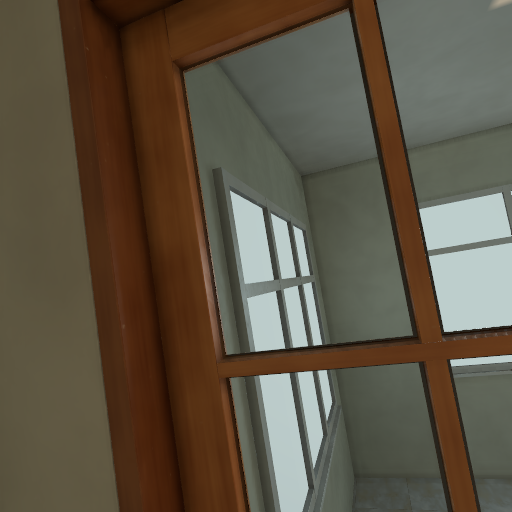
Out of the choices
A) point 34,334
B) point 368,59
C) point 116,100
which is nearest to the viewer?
point 368,59

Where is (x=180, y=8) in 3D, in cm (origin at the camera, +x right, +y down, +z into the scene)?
(-10.6, -34.7, 49.1)

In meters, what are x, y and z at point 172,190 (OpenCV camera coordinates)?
(-0.115, -0.090, 0.485)

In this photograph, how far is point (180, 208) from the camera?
0.480 m

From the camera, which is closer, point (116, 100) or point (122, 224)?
point (122, 224)

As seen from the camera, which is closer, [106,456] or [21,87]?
[106,456]

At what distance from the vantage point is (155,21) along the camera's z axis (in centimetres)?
50.2

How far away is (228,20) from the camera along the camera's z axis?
46.8cm

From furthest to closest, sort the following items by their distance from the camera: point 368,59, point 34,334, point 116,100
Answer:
point 116,100, point 34,334, point 368,59

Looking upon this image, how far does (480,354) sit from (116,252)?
42.4 cm

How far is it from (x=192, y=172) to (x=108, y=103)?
0.460ft

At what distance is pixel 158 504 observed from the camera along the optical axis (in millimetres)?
421

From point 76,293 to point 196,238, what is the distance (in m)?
0.163

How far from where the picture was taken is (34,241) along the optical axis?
0.459 metres

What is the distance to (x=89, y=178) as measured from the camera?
43.4 centimetres

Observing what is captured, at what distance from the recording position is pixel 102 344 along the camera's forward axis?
0.420 m

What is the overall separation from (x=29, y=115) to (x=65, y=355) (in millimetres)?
320

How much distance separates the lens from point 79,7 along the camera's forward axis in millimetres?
449

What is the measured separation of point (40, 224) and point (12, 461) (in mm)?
311

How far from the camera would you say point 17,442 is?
1.497ft

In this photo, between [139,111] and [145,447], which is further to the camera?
[139,111]

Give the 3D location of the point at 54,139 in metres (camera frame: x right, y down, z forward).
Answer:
(-0.260, -0.151, 0.454)

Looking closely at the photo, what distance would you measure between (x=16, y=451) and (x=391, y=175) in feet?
1.912
